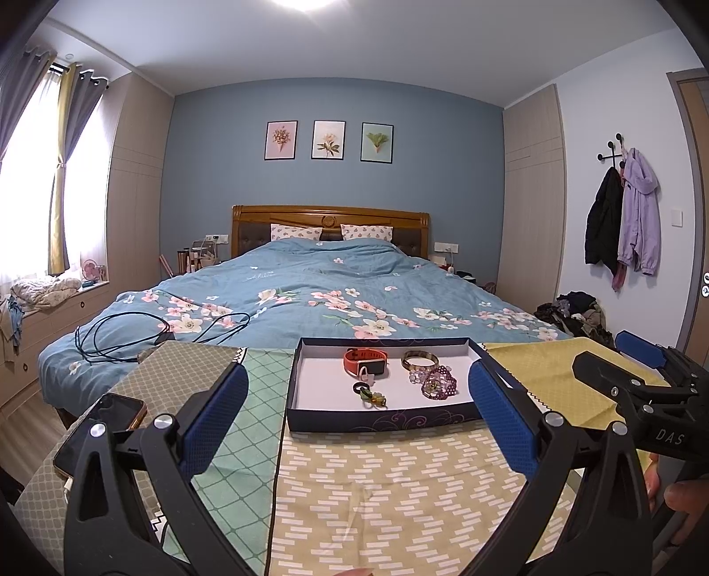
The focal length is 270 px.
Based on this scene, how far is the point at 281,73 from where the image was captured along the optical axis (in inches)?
78.96

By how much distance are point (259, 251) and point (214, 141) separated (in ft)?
4.629

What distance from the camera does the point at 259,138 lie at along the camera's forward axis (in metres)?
2.231

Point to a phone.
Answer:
[111, 412]

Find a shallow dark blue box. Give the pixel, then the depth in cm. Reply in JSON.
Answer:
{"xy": [381, 420], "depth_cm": 26.5}

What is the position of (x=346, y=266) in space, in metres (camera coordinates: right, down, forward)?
(-0.072, -0.117, 1.734)

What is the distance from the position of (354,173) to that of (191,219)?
1.699 m

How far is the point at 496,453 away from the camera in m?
0.224

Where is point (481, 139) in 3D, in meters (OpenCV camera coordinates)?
(1.296, -1.528, 2.351)

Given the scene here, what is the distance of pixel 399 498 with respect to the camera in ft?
0.589

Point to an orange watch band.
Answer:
[364, 360]

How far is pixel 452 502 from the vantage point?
0.170 m

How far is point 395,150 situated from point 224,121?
176.2 centimetres

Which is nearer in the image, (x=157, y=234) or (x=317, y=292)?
(x=317, y=292)

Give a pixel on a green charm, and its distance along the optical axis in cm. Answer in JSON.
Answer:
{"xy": [368, 395], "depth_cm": 32.6}

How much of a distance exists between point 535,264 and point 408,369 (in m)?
2.234

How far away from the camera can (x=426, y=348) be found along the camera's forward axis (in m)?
0.455

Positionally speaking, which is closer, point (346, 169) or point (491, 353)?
point (491, 353)

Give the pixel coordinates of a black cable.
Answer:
[133,337]

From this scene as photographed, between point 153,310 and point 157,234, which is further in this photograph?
point 157,234

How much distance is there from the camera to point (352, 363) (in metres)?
0.380

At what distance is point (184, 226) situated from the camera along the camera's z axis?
2.347 metres

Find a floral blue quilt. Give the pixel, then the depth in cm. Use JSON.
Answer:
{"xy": [319, 301], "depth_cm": 84.6}
